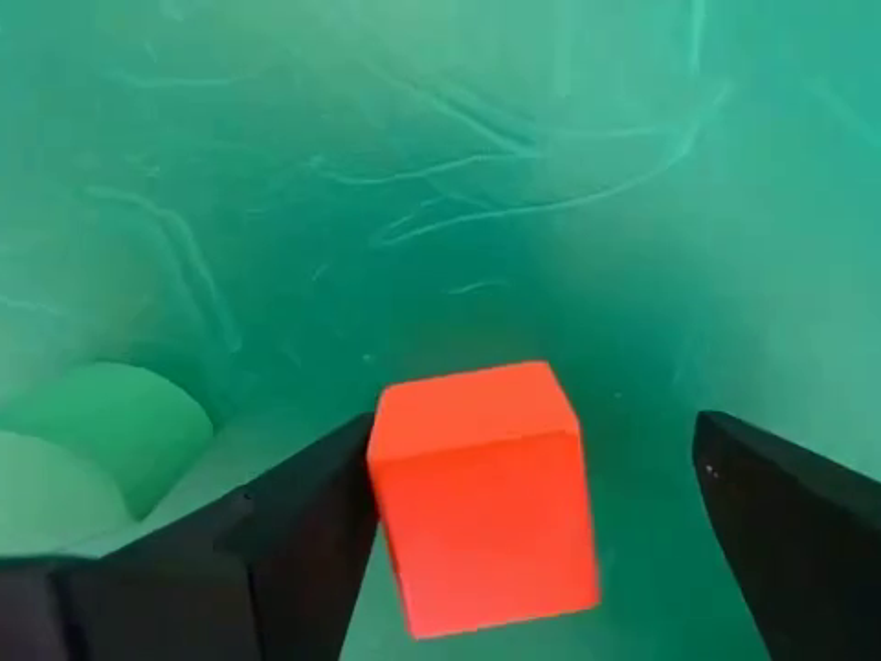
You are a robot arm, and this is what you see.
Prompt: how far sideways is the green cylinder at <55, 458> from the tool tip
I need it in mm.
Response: 65 mm left

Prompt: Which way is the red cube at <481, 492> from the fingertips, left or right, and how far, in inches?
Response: 0.4 in left

